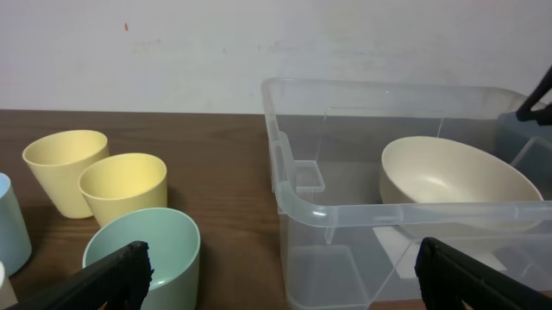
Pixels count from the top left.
- Where's the light blue cup at <15, 250> relative to the claw, left or right?
- Left.
- Looking at the image, how far left or right of the fingertips is the green cup at <159, 226>?
- Left by 103 millimeters.
- Please report the left/right offset of the container at <351, 237> from the gripper.
- Right by 49 millimeters.
